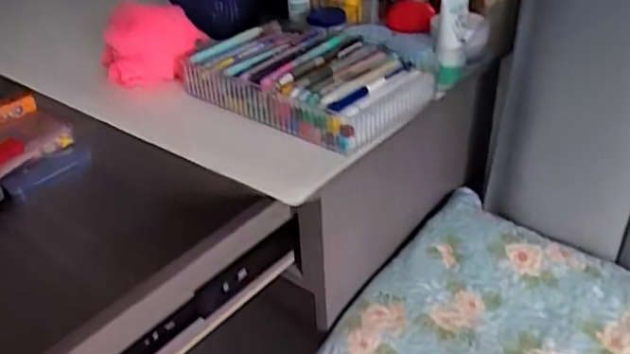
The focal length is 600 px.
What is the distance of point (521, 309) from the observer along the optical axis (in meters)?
0.67

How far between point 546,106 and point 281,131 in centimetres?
35.0

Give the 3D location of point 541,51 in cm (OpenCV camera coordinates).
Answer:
(26.1, -14.4, 69.0)

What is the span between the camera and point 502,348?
624 mm

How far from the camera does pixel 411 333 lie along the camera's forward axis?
2.136ft

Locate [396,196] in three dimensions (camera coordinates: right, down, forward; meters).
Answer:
(0.101, 0.024, 0.737)

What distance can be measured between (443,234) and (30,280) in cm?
50.0

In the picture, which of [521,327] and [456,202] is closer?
[521,327]

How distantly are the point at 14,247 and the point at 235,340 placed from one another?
75.5 cm

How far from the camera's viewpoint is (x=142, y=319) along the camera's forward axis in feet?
1.71

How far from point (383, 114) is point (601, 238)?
1.507 ft

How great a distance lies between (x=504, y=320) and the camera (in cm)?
65.7

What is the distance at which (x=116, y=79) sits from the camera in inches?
31.00

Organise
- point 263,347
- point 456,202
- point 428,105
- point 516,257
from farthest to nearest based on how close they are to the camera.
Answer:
point 263,347, point 456,202, point 516,257, point 428,105

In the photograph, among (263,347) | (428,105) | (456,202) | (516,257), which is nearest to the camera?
(428,105)

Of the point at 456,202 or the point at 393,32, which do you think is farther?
the point at 456,202

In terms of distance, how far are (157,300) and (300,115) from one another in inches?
9.11

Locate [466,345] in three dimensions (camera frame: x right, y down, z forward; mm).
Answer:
(157, 174, 620)

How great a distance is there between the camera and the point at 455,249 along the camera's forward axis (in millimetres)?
737

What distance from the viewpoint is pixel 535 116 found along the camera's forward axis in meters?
0.76

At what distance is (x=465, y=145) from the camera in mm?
809

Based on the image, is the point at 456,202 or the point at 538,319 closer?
the point at 538,319

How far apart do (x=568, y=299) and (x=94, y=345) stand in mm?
495
